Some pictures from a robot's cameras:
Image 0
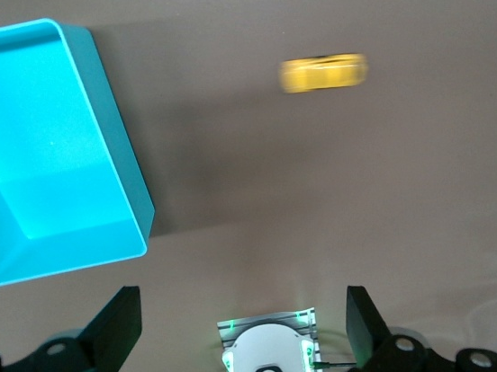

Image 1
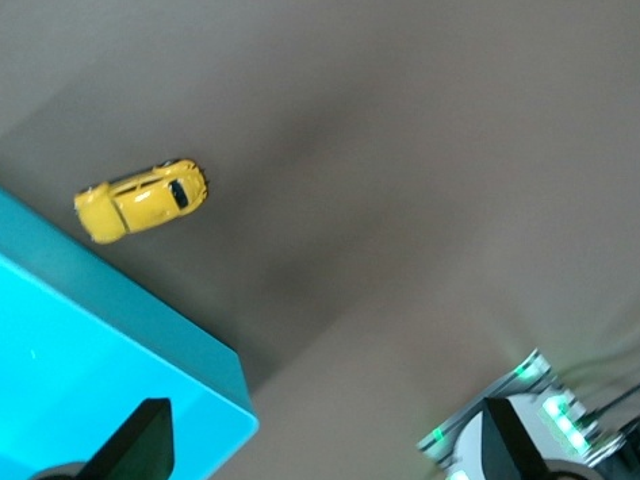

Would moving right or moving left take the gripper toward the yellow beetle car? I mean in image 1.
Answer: left
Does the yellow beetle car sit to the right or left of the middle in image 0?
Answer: right
